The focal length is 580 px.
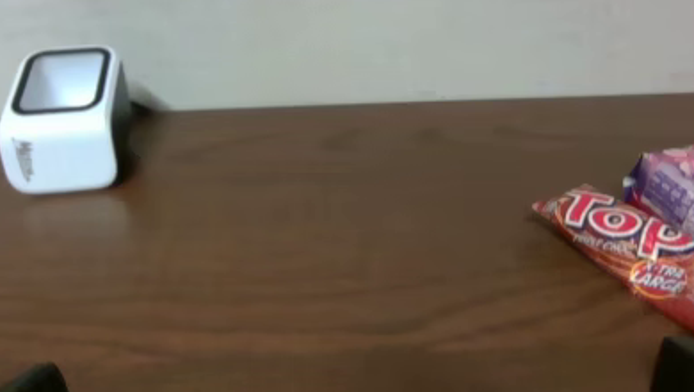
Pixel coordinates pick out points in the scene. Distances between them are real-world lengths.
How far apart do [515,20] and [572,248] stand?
0.277 metres

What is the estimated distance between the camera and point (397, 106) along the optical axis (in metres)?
0.612

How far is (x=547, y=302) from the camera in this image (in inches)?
13.80

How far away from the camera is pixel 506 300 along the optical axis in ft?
1.158

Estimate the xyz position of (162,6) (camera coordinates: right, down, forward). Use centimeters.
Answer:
(-17.9, -18.5, 55.9)

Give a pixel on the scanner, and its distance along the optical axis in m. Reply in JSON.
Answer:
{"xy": [59, 120], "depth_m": 0.448}

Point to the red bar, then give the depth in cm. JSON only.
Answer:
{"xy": [662, 266], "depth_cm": 34.0}

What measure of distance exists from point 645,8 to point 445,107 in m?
0.219

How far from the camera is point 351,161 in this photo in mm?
509

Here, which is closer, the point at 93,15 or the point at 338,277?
the point at 338,277

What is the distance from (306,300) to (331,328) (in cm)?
3.0

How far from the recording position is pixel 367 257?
393 mm

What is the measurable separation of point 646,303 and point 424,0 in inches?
13.75

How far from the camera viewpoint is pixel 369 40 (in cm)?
58.0

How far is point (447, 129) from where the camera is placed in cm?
56.1

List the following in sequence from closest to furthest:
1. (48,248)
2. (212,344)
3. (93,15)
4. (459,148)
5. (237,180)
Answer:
(212,344), (48,248), (237,180), (459,148), (93,15)

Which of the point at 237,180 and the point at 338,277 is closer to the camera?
the point at 338,277

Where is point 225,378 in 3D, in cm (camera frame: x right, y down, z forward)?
(-6.5, 9.7, 30.7)

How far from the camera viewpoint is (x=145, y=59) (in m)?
0.587
